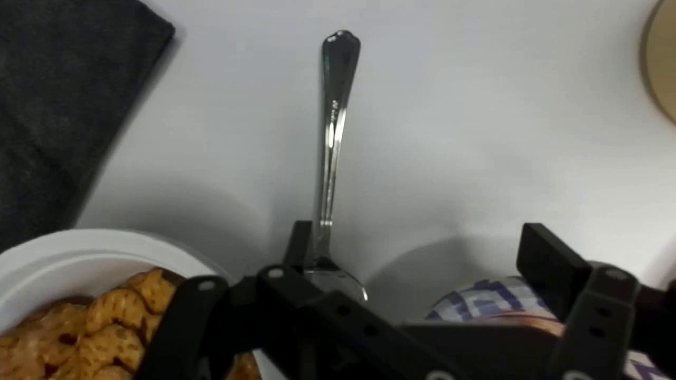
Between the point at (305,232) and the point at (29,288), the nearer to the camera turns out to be the point at (305,232).
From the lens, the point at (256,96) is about 20.9 cm away.
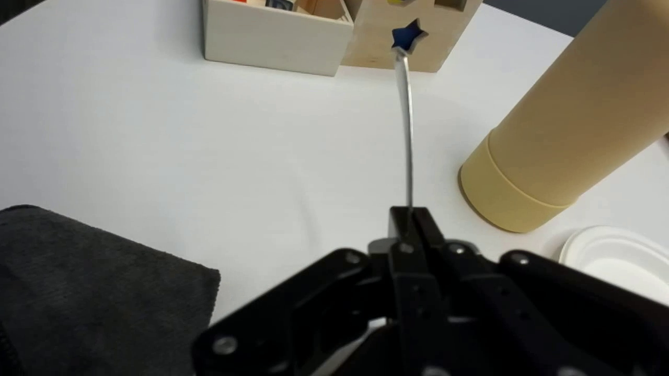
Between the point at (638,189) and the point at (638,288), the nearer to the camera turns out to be the point at (638,288).
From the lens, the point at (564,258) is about 32.9 cm away.
